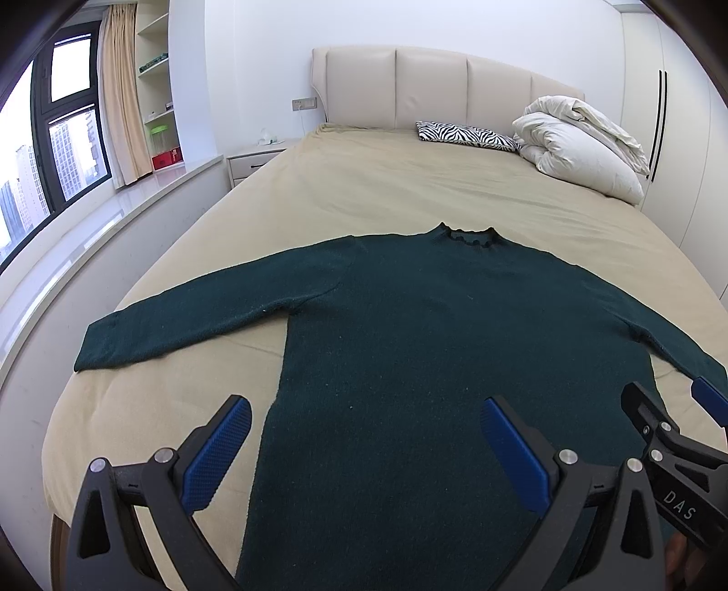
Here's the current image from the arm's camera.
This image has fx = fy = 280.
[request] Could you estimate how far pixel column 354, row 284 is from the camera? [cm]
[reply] About 33 cm from the camera.
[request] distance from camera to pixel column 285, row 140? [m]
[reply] I'd say 1.67 m.
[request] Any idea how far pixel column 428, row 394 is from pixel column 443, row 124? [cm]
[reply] approx 164 cm
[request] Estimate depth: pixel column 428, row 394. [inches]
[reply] Roughly 9 in from the viewpoint.
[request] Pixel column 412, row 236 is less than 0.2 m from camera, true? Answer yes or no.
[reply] no
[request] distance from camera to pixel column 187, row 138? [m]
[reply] Looks like 1.35 m.
